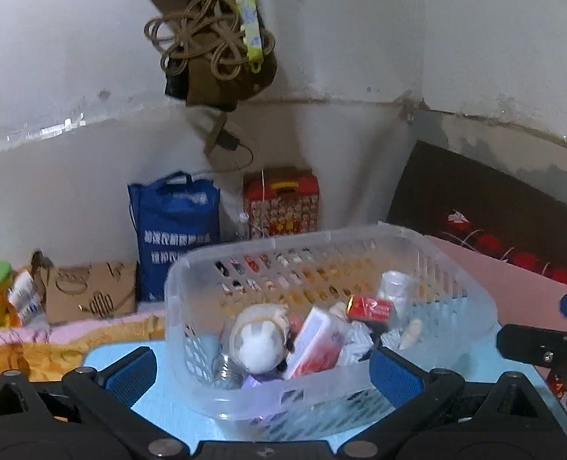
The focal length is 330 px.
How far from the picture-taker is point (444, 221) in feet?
3.651

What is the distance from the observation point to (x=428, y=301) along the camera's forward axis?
0.350 meters

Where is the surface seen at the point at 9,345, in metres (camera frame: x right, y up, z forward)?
(-0.691, -0.265, 0.577)

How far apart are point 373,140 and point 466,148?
377 millimetres

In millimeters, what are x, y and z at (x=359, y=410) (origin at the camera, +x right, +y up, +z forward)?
(72, -160, 260)

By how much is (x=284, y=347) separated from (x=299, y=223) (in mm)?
946

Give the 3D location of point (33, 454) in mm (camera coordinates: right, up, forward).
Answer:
(-51, -44, 40)

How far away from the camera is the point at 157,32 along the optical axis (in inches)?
26.04

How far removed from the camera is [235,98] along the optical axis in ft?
2.557

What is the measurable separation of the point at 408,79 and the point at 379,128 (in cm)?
26.6

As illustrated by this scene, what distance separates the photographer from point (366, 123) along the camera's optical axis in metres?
1.214

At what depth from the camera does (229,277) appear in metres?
0.350

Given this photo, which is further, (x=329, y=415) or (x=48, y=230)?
(x=48, y=230)

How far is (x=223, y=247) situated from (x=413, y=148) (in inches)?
48.00

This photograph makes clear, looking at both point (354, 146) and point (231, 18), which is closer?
point (231, 18)

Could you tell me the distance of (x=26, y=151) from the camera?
731 mm

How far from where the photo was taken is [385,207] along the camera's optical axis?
143.7 centimetres

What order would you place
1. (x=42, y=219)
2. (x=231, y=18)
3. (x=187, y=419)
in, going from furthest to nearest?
(x=42, y=219)
(x=231, y=18)
(x=187, y=419)

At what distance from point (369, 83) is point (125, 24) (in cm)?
86.7

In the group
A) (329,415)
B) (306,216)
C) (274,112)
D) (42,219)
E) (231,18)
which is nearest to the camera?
(329,415)

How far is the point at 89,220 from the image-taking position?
904 millimetres

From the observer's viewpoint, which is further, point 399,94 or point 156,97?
point 399,94

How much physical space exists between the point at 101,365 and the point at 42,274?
75.4 cm
